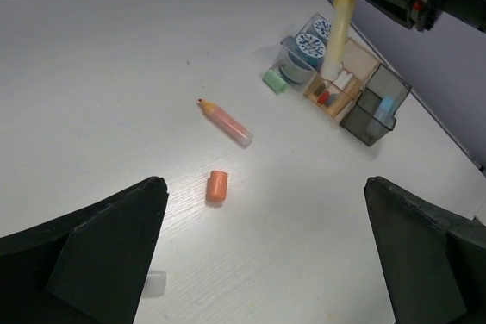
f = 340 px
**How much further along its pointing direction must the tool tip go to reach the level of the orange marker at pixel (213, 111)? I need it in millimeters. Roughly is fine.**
283

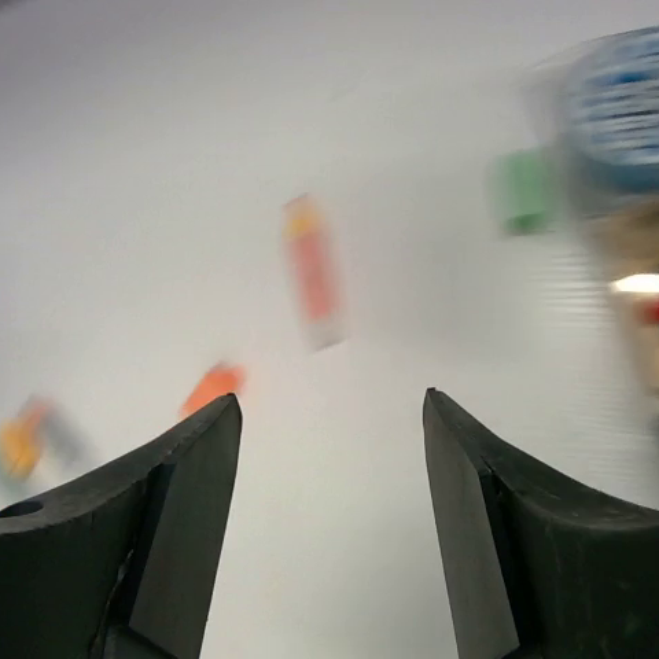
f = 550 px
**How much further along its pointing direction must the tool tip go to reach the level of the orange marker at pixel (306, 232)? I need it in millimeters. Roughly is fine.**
204

